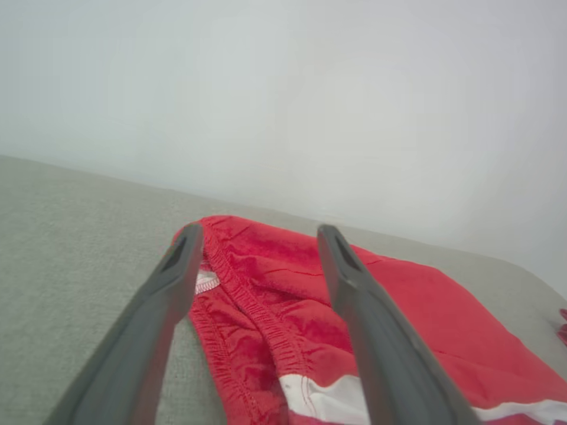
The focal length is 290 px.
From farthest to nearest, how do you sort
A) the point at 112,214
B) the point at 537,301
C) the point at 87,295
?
the point at 537,301, the point at 112,214, the point at 87,295

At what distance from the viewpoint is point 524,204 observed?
74.0 cm

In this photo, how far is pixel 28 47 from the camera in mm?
353

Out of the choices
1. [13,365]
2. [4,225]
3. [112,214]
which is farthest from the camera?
[112,214]

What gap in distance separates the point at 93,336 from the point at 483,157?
73.2 centimetres

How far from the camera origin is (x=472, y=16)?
0.47 m

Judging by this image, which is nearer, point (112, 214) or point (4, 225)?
point (4, 225)

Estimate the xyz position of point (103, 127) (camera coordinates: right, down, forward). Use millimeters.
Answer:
(-290, -138, 432)

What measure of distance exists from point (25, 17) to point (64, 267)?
1.266 feet

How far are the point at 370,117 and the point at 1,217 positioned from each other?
53.4 centimetres

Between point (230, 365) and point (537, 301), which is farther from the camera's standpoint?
point (537, 301)

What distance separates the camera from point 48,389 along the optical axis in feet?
0.45

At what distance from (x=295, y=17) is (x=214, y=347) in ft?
1.47

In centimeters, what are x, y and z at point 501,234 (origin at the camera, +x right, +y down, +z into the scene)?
(54.5, 5.3, 77.8)

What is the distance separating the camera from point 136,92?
419 millimetres

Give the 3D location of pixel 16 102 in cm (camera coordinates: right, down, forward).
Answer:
(-40.5, -16.8, 38.3)

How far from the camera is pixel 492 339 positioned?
0.831 ft

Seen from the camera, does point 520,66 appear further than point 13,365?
Yes

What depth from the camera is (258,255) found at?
9.62 inches

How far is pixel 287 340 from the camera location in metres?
0.19

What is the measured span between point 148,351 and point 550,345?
0.49 m

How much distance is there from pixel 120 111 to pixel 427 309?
47.7 cm

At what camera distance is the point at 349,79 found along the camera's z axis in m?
0.48
